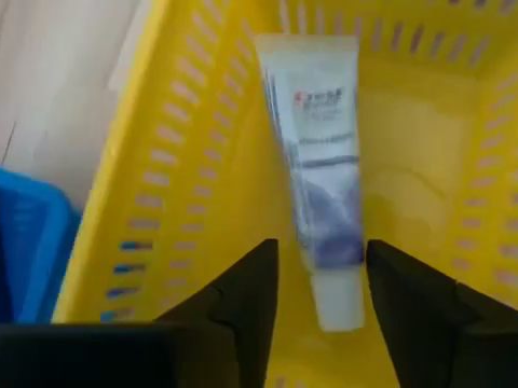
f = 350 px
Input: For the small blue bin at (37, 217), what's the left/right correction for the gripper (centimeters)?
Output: 12.3 cm to the left
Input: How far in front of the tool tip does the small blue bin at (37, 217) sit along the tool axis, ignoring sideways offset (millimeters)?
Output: ~43 mm
